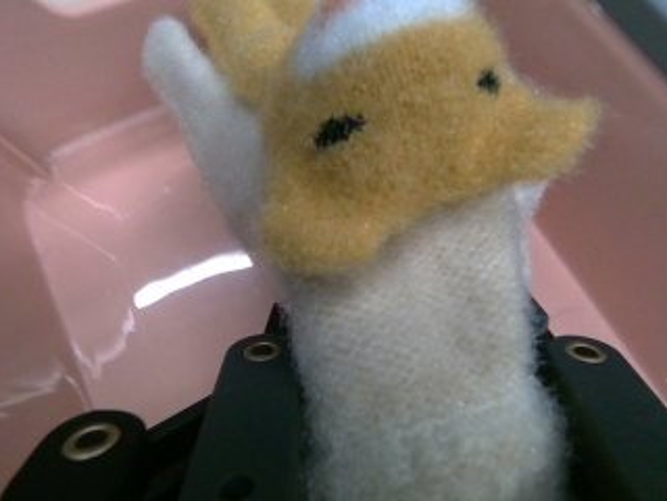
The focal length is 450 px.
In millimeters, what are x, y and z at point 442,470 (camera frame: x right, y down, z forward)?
(15, 30, 61)

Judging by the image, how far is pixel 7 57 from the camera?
15.2 centimetres

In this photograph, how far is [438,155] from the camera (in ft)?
0.201

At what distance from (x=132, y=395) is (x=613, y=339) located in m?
0.183

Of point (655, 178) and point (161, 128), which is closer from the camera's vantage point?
point (655, 178)

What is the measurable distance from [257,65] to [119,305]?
122mm

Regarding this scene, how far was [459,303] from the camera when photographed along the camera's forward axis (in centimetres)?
6.7

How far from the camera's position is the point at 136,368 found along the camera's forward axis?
0.168 m

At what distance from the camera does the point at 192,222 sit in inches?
7.28

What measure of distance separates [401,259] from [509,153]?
22 millimetres

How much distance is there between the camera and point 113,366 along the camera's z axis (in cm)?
16.8

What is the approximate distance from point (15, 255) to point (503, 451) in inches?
7.16

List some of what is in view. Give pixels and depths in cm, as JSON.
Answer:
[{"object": "pink bin", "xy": [71, 259], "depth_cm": 18.0}, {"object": "soft cream glove", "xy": [415, 345], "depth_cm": 6.6}]

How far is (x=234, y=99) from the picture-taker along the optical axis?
93 mm

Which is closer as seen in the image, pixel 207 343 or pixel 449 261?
pixel 449 261

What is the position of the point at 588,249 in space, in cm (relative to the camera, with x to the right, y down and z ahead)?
(10.0, 0.0, 17.2)

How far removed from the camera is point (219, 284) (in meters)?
0.177

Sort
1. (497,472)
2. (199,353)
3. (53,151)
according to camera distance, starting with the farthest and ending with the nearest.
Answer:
1. (53,151)
2. (199,353)
3. (497,472)
